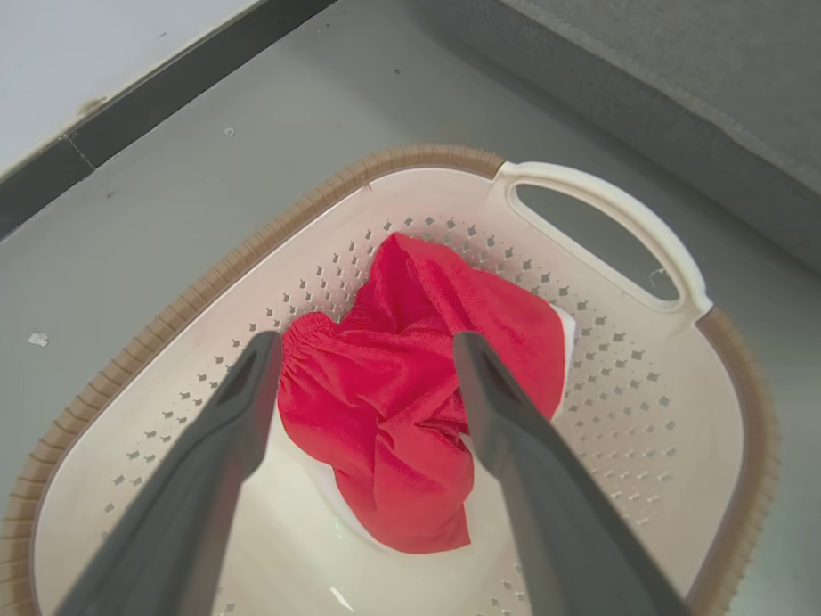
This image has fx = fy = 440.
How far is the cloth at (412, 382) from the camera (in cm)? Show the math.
Real size: about 15.7 cm
Opposite edges: (341, 491), (485, 273)
Size in pixels = sqrt((485 - 341)^2 + (491 - 273)^2) = 261 px
Distance = focal length * real size / size in pixels = 440 * 15.7 / 261 = 26.5 cm
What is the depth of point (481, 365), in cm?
9.3
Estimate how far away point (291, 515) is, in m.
0.282
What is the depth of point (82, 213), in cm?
37.7
